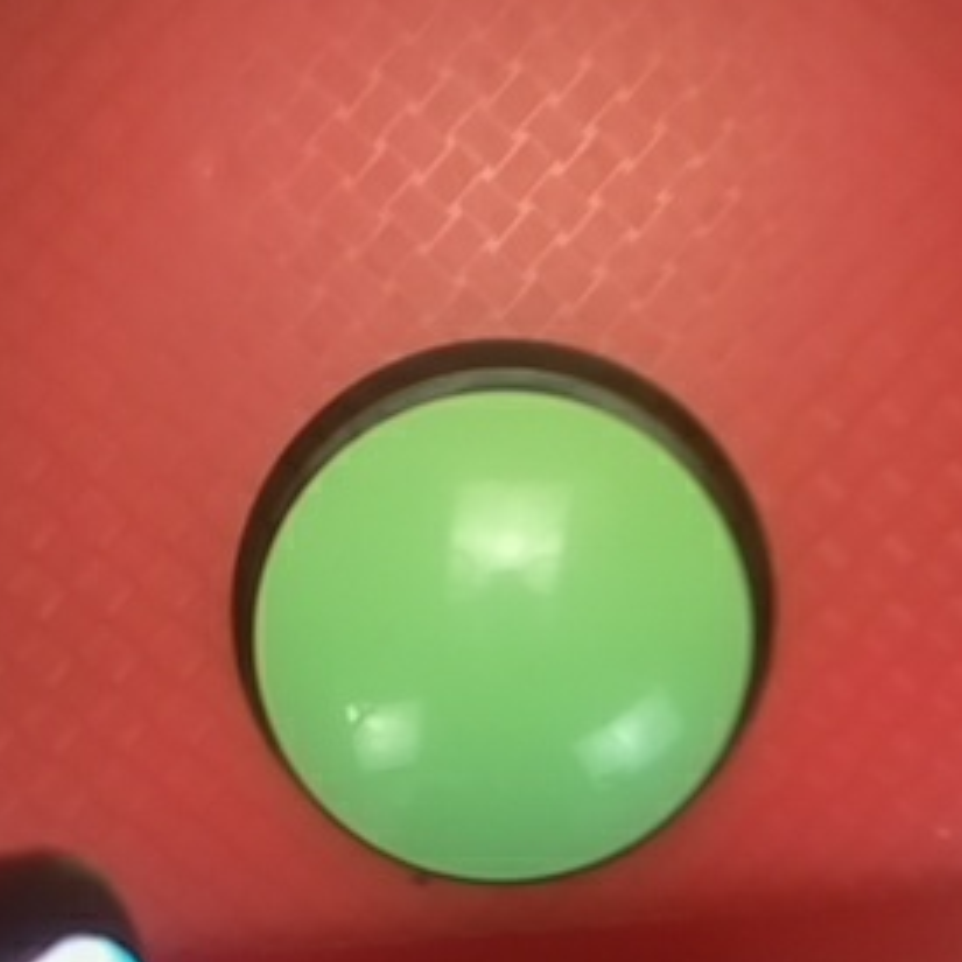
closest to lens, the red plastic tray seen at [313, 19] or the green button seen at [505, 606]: the green button
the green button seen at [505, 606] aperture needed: 7.3 cm
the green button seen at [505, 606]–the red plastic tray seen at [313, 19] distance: 10.5 cm
